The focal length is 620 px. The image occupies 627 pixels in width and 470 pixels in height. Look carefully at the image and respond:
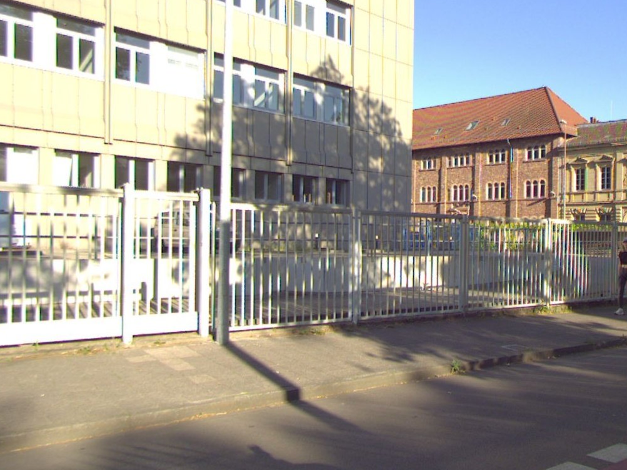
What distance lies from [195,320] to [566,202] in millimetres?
52741

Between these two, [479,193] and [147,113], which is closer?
[147,113]

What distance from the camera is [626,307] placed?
13436 millimetres

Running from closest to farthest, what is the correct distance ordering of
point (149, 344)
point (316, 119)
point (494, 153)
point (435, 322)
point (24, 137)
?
point (149, 344)
point (435, 322)
point (24, 137)
point (316, 119)
point (494, 153)

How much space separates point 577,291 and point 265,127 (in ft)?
70.6

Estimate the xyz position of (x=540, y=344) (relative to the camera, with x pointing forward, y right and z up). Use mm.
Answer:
(8974, 3423, -1593)

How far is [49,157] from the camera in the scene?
26.3 m

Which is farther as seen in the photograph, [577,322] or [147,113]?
[147,113]

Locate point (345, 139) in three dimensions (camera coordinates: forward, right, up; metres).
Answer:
(36.25, 1.93, 5.39)

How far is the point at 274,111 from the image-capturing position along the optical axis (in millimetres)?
33043

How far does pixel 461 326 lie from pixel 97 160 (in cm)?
2127

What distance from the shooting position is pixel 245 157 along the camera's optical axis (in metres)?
31.9

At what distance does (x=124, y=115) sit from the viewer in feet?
92.7

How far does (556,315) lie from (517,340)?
3.16 meters

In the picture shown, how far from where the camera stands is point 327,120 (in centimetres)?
3532

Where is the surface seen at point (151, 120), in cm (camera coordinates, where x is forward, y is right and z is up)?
(2902, -708, 491)

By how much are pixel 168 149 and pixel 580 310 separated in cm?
2123

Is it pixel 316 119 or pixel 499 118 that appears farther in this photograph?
pixel 499 118

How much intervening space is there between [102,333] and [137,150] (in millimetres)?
21091

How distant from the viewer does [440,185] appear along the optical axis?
6707 cm

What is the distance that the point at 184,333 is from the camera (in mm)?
8967

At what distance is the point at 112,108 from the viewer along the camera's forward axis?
27.8 meters

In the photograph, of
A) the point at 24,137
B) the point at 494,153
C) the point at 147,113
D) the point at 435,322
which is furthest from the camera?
the point at 494,153
